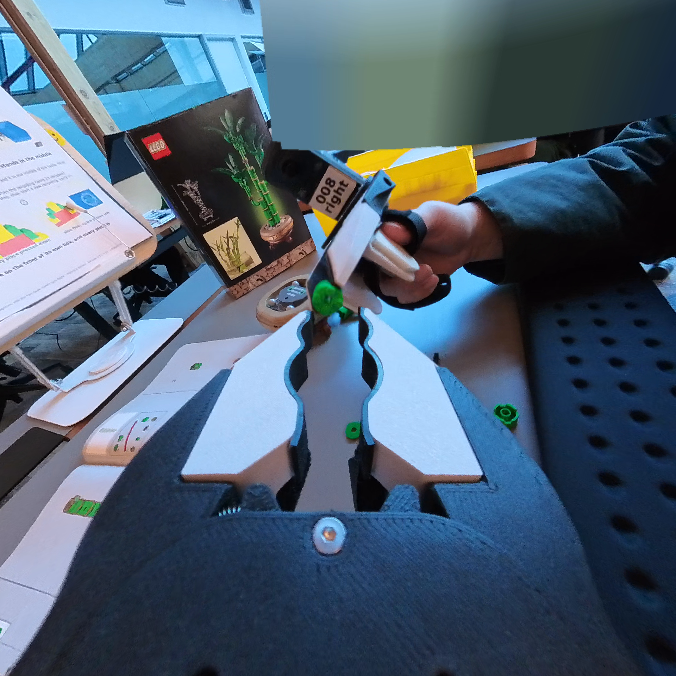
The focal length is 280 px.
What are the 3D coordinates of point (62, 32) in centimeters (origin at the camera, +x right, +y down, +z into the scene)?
(-303.2, -336.2, 312.2)

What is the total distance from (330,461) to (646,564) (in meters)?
0.177

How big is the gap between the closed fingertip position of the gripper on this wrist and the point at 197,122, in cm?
42.5

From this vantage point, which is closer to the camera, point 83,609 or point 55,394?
point 83,609

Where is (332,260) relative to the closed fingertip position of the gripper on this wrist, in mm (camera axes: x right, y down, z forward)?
(-2, -27, -1)

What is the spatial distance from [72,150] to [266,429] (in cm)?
57.4

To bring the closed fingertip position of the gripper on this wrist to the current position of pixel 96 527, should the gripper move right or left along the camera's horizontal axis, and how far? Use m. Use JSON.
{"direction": "left", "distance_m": 0.046}

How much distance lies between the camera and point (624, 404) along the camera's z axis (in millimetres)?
176

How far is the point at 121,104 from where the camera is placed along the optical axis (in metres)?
3.764

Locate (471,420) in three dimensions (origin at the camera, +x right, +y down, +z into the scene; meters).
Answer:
(0.036, 0.022, 0.076)

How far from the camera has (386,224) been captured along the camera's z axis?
0.192 meters

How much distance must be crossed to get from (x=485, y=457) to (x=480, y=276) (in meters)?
0.286

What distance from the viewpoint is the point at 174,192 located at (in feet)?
1.345

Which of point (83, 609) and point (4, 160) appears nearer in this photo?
point (83, 609)

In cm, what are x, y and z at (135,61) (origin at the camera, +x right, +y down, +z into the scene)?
(-280.4, -382.2, 392.5)

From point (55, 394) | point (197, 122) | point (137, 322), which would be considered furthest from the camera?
point (137, 322)

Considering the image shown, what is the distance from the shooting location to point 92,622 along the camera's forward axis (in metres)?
0.041

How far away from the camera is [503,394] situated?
0.746ft

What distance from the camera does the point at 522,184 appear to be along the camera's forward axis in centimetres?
25.7

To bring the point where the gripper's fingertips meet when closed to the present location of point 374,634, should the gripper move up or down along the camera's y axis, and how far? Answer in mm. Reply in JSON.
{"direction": "down", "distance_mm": 56}

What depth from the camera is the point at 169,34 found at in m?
4.180

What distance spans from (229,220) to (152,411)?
0.310m

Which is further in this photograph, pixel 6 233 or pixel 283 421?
pixel 6 233

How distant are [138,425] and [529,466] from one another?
0.367 metres

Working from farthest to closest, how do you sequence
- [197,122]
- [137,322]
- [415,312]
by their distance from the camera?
1. [137,322]
2. [197,122]
3. [415,312]

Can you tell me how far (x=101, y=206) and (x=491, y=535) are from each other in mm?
567

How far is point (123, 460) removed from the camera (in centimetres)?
29.5
